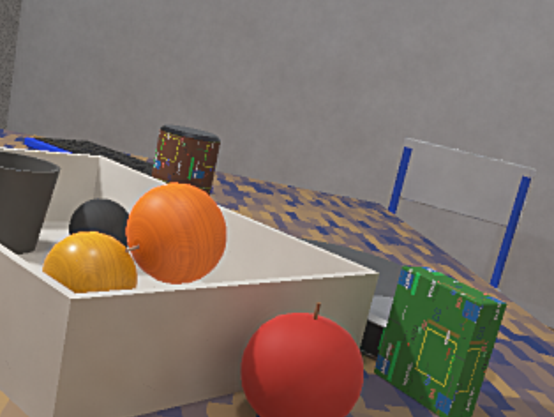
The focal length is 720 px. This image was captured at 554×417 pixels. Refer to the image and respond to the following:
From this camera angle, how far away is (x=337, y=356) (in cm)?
40.0

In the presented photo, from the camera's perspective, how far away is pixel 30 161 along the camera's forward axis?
671 millimetres

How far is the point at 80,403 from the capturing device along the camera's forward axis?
1.214ft

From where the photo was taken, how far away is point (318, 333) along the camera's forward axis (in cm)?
40.6

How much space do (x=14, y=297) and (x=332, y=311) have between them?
220 mm

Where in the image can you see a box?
(438, 341)

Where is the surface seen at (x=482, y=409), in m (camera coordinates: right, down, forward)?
(0.151, 0.147, 0.518)

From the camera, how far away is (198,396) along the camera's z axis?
434 millimetres

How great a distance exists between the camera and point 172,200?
0.500 m

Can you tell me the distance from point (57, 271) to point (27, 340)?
104 millimetres

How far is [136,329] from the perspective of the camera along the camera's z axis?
38.4 centimetres

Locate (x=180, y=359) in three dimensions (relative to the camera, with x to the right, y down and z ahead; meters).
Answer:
(-0.056, 0.088, 0.414)

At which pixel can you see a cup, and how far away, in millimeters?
(7,197), 605 millimeters

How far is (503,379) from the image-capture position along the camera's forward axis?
1.940 ft
